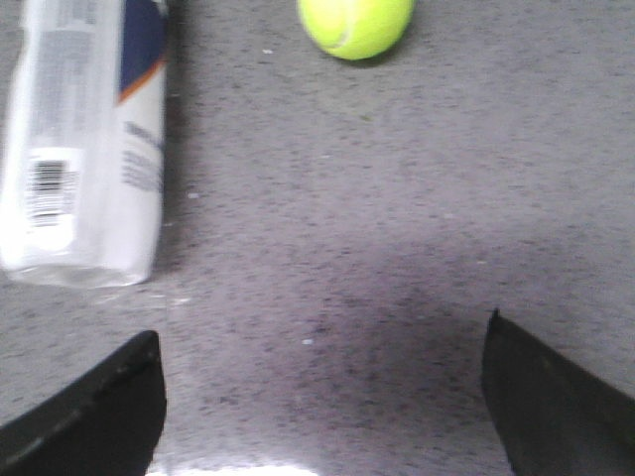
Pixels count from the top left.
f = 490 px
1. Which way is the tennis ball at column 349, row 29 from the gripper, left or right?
right
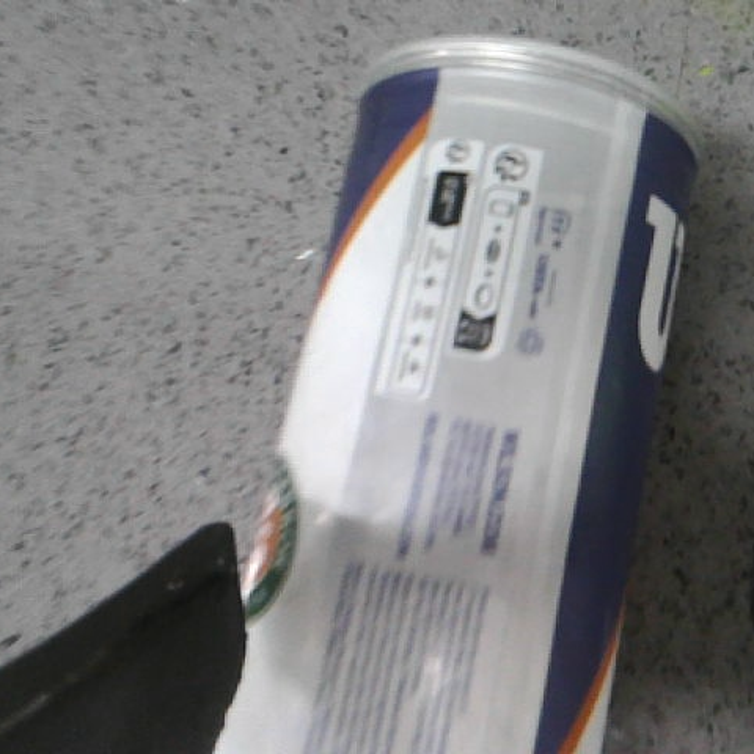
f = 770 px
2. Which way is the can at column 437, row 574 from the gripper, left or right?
left
